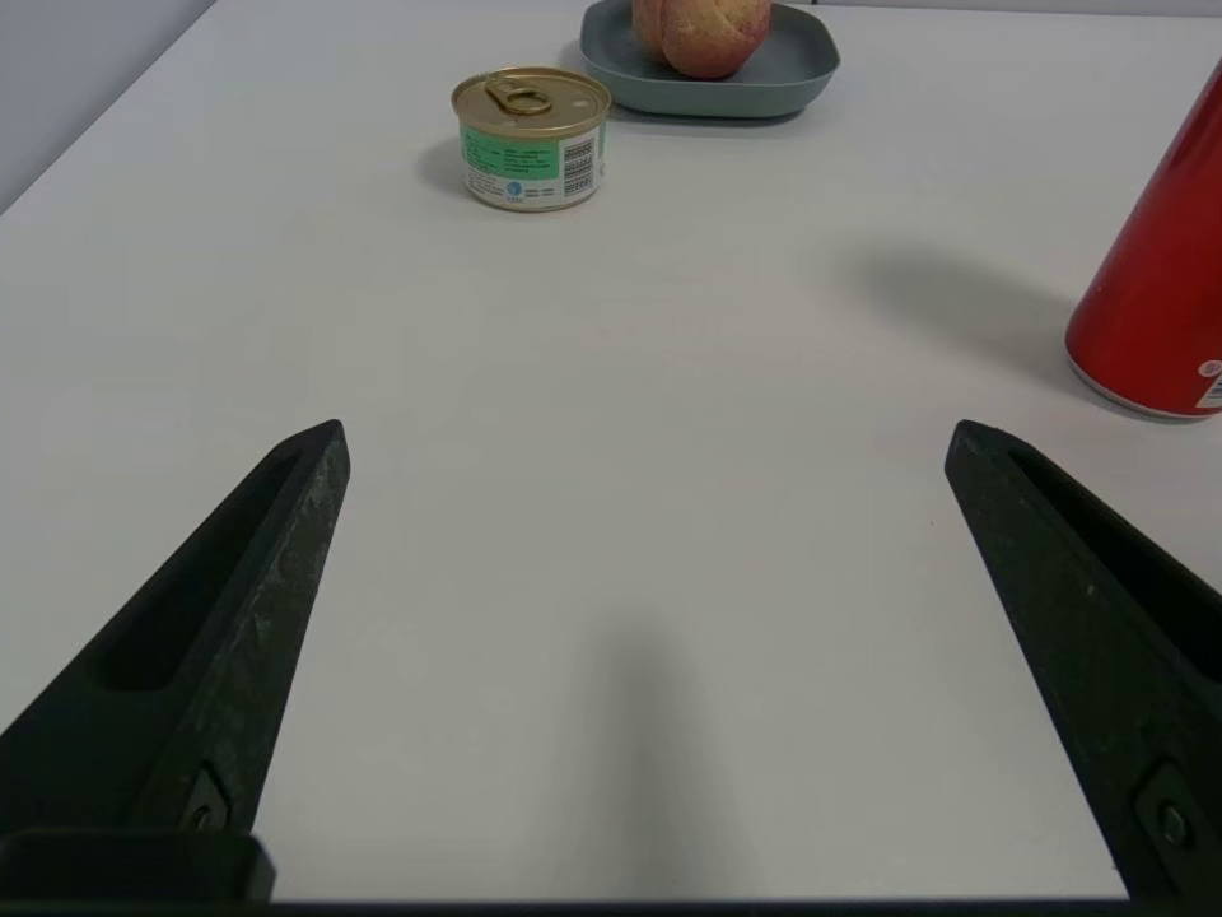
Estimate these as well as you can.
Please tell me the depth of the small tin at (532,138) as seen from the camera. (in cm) 32.2 centimetres
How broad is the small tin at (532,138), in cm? 5.8 centimetres
